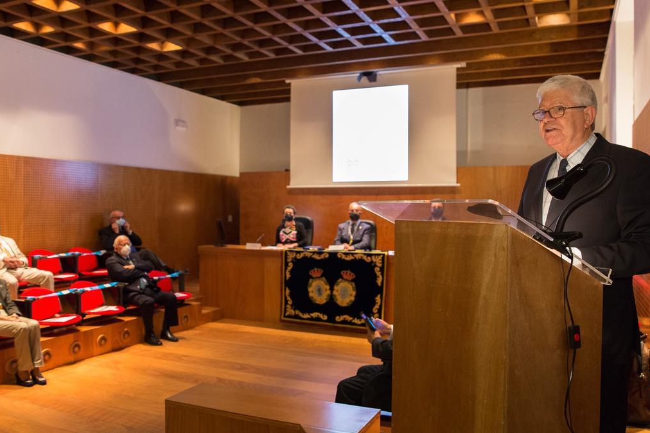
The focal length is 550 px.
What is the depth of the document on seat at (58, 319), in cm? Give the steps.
Edge pixels: (45, 320), (75, 316)
Actual size ≈ 27.3 cm
Size in the image = sqrt((75 - 45)^2 + (320 - 316)^2) = 30 px
Distance = focal length * actual size / size in the image = 550 * 27.3 / 30 = 500.5 cm
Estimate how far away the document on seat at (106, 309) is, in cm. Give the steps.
Edge pixels: (91, 309), (122, 309)
Actual size ≈ 30.2 cm
Size in the image = 122 - 91 = 31 px
Distance = focal length * actual size / size in the image = 550 * 30.2 / 31 = 535.8 cm
